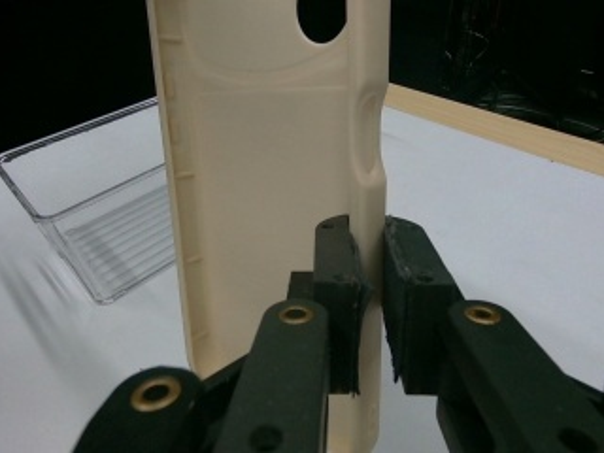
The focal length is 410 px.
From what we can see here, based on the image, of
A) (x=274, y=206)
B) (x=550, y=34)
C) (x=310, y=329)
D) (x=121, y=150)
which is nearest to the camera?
(x=310, y=329)

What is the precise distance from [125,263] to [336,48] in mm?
235

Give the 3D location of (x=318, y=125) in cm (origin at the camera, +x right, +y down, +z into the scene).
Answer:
(0.6, -3.3, 13.6)

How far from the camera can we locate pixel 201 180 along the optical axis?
183 millimetres

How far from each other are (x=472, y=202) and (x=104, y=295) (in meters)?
0.27

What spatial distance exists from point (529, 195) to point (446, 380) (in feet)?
0.93

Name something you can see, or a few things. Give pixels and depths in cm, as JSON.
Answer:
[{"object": "case", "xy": [263, 170], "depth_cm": 16.4}]

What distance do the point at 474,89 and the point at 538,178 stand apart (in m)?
1.61

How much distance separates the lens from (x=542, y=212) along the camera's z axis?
0.957ft

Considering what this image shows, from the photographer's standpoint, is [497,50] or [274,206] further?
[497,50]

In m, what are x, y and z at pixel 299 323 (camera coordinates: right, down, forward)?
(0.000, 0.017, 0.071)

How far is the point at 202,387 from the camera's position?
0.203ft

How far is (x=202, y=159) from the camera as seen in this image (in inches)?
7.08

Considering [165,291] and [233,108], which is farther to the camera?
[165,291]

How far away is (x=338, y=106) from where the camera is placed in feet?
0.41

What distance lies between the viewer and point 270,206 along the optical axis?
0.17 m

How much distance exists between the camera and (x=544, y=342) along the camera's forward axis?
0.698 feet

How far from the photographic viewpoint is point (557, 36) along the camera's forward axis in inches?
55.57
